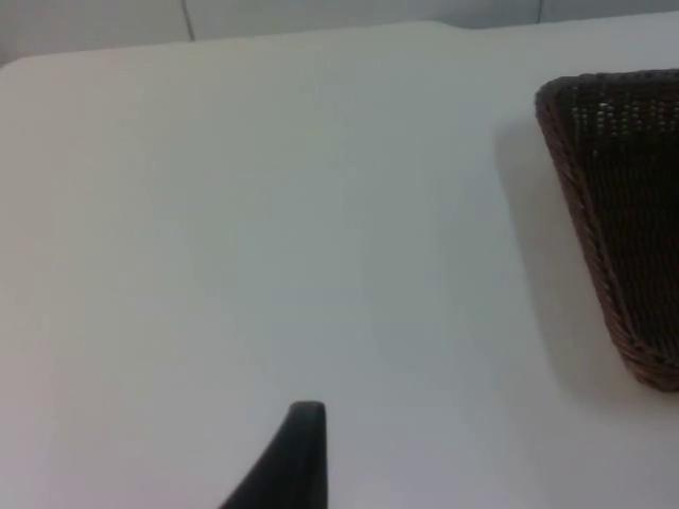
Looking through the camera, the basket at (625,211) is about 528 mm away.
The spot at pixel (342,51) sits deeper in the scene than the spot at pixel (597,484), by 316 mm.
Between the spot at pixel (411,353) and the spot at pixel (509,112), the one that lies farther from the camera is the spot at pixel (509,112).
Looking through the camera, the spot at pixel (349,360) is about 455 mm away.
Between the spot at pixel (362,34) and the spot at pixel (480,301), the more distant from the lens is the spot at pixel (362,34).
